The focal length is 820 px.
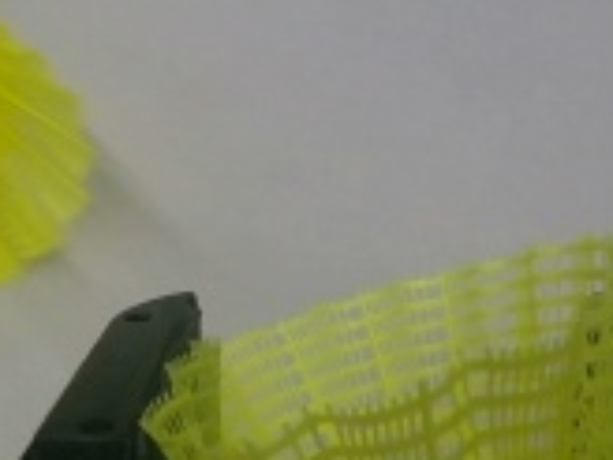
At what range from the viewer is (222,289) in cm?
18.7

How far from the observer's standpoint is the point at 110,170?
206mm

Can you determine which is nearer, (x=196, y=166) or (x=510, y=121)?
(x=196, y=166)

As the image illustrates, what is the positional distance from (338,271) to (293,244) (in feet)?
0.042

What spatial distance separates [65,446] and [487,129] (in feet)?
0.598

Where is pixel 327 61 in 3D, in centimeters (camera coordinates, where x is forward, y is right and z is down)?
(24.0, 0.6, -4.8)

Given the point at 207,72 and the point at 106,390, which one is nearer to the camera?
the point at 106,390

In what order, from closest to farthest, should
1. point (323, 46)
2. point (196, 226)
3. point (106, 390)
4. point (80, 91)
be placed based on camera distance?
point (106, 390) → point (196, 226) → point (80, 91) → point (323, 46)

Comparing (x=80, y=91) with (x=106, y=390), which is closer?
(x=106, y=390)

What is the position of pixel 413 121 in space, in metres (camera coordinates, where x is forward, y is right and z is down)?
(0.229, 0.030, -0.030)

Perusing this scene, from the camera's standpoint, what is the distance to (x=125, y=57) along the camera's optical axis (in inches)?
9.13

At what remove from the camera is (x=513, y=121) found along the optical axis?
0.234 m

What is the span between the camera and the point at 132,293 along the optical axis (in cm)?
18.4

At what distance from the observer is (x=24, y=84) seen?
0.179 meters

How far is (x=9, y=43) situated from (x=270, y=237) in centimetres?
7.1

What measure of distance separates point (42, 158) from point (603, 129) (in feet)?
0.508

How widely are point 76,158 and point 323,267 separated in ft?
0.201

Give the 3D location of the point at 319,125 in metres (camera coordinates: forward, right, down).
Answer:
(0.224, 0.004, -0.028)

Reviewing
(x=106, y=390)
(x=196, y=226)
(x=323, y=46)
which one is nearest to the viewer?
(x=106, y=390)

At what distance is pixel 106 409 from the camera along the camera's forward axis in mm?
76

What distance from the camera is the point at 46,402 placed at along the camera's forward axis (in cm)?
16.5

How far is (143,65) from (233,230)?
62mm

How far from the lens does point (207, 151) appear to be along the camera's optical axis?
213 millimetres
